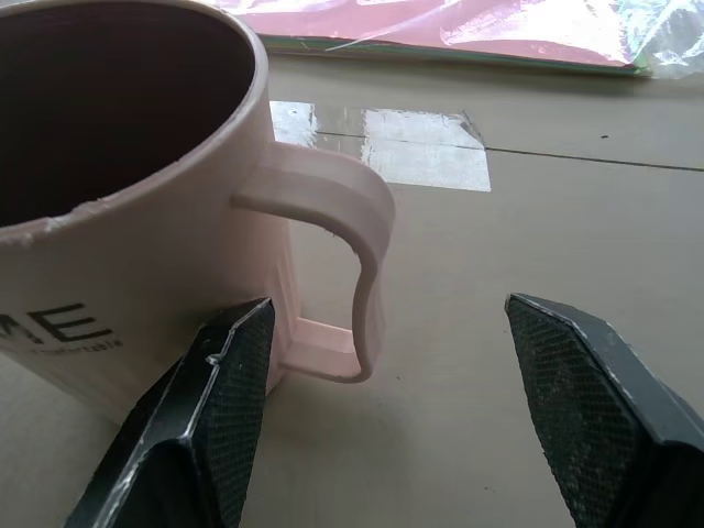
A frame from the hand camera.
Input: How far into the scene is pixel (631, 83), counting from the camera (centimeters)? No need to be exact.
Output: 25 centimeters.
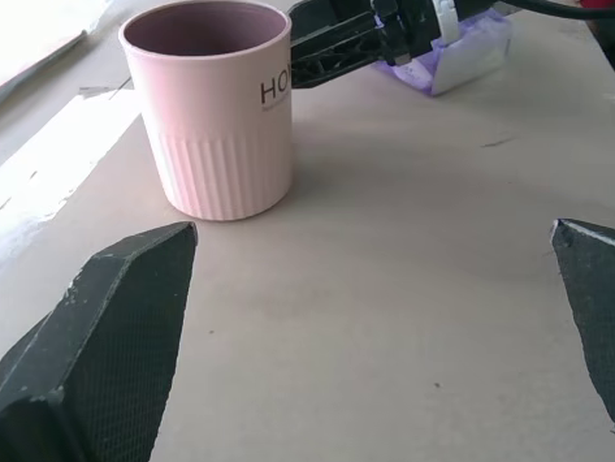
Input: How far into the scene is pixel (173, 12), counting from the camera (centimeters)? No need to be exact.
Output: 26 centimeters.
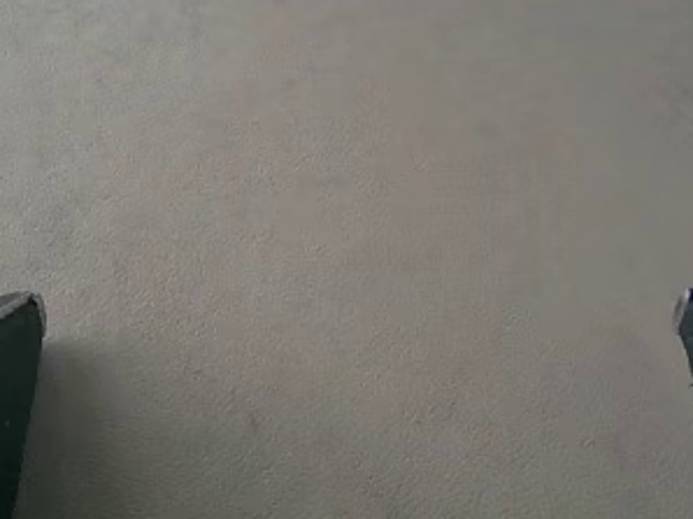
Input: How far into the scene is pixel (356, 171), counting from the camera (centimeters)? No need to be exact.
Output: 13 centimeters.
